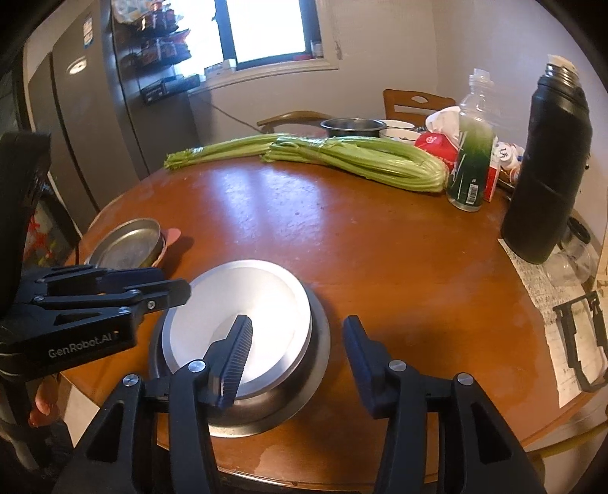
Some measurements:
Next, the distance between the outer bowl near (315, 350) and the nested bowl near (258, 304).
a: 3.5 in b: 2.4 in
b
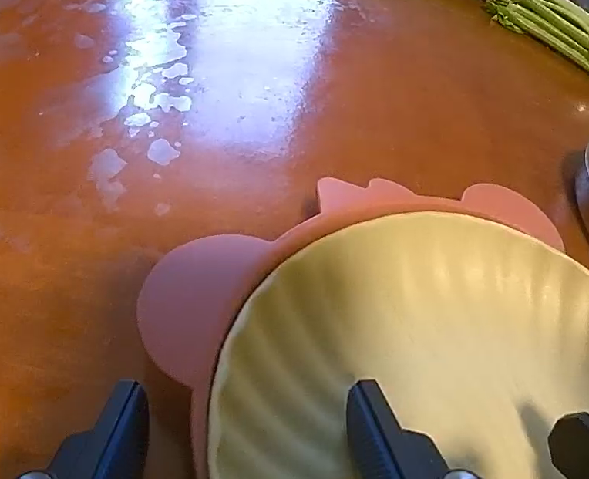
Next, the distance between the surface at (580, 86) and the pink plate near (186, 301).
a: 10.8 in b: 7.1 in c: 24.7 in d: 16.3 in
d
